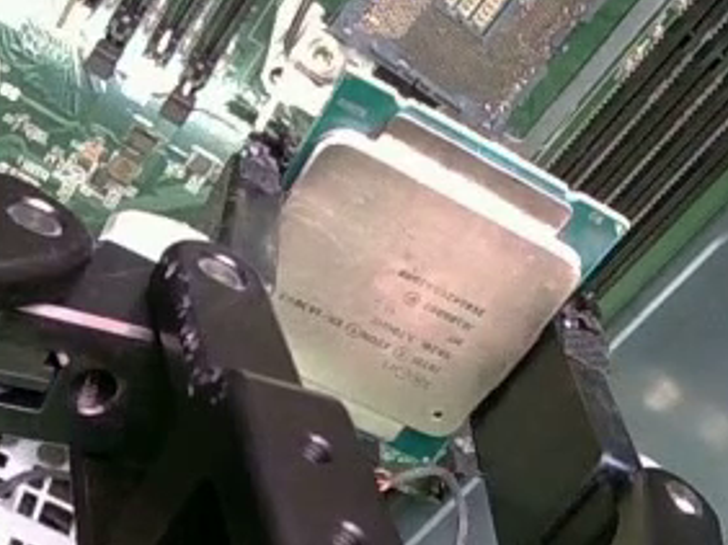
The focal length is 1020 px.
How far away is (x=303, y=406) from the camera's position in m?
0.091

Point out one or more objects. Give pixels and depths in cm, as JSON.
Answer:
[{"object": "cpu", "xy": [416, 306], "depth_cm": 14.7}]

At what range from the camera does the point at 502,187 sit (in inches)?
5.76

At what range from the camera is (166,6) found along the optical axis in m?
0.249

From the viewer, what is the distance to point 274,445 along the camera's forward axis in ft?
0.275

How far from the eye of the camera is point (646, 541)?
109mm

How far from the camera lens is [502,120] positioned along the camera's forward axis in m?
0.266

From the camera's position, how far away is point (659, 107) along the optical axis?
0.265 m

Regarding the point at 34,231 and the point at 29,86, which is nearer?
the point at 34,231

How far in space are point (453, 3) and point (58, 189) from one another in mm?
115

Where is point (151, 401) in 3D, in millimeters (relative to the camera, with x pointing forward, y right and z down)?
(108, -23, 14)

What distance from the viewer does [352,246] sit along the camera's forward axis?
0.142m

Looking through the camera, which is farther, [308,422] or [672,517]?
[672,517]

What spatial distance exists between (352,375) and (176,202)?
0.458 ft

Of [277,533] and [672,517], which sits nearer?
[277,533]

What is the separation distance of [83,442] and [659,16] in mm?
198

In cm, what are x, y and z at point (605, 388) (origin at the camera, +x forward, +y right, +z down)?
(14.2, 3.3, 1.6)

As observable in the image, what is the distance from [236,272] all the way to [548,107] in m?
0.166
